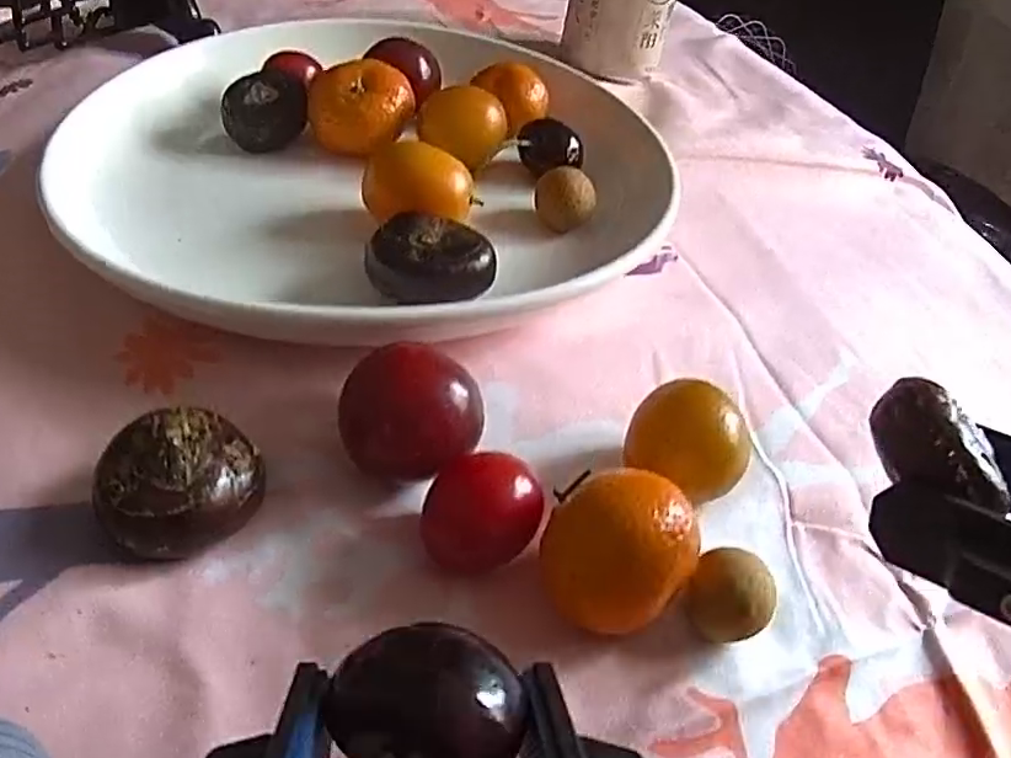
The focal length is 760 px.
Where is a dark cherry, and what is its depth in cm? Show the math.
Pixel: (428, 732)
Opposite edges: (337, 667), (520, 749)
Size in the image = sqrt((520 - 337)^2 + (749 - 667)^2) = 201 px
Physical size: about 3.0 cm
Depth = focal length * physical size / size in the image = 760 * 3.0 / 201 = 11.3 cm
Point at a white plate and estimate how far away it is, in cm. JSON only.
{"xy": [127, 203], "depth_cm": 27.1}
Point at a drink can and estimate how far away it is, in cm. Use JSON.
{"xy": [621, 25], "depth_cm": 38.2}
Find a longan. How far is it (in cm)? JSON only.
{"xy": [732, 593], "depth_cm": 17.7}
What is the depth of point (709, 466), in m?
0.198
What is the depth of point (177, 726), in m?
0.164
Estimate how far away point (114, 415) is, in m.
0.215
